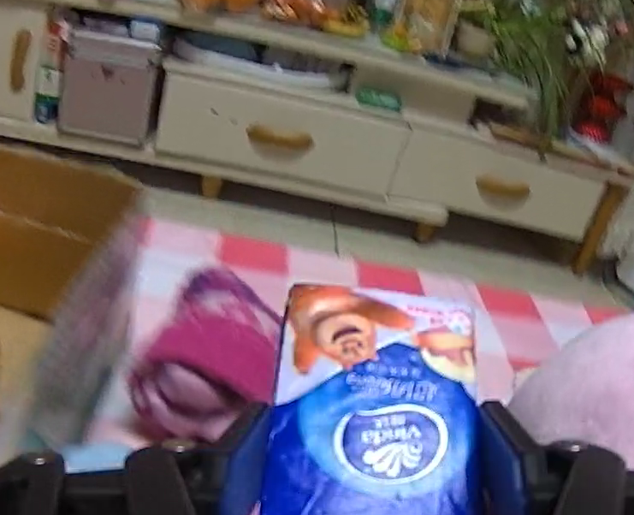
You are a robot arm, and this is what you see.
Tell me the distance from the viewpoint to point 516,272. Approximately 150.9 centimeters.
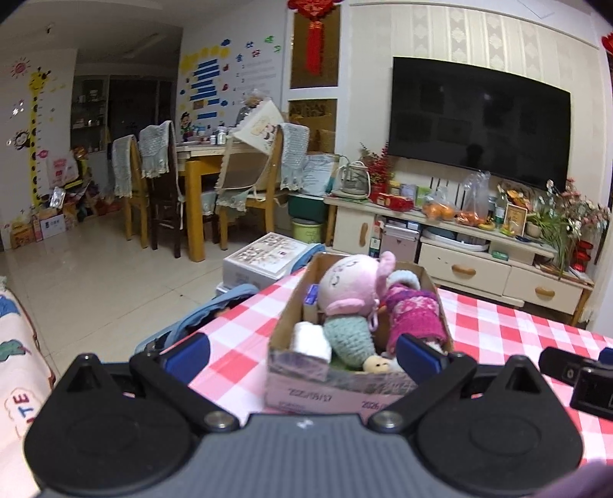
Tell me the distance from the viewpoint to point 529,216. Approximately 125.3 centimeters.
